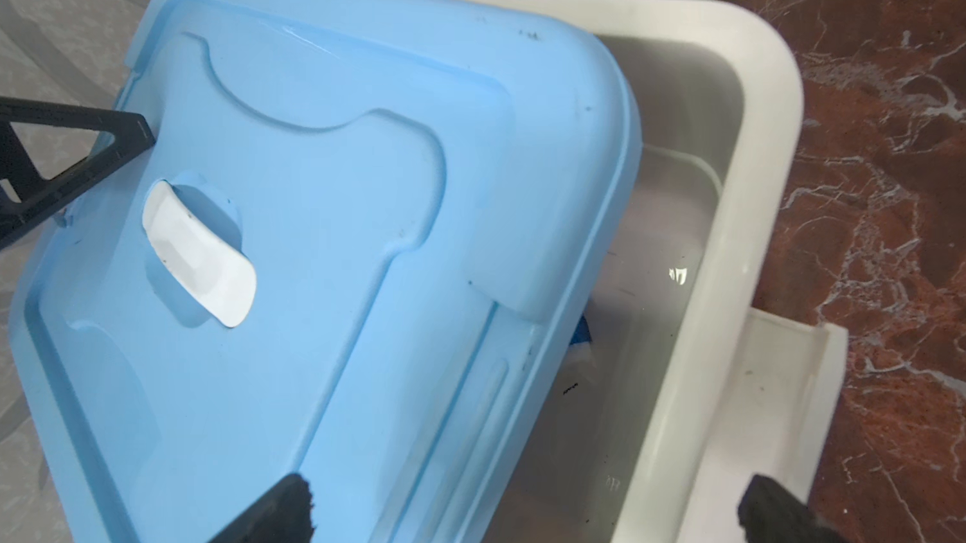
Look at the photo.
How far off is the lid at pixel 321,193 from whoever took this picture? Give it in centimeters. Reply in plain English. 15.9 centimetres from the camera.
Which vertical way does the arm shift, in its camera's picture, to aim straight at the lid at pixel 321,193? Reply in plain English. Direction: up.
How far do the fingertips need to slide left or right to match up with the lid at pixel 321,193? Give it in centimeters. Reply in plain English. It's 7.1 centimetres left.
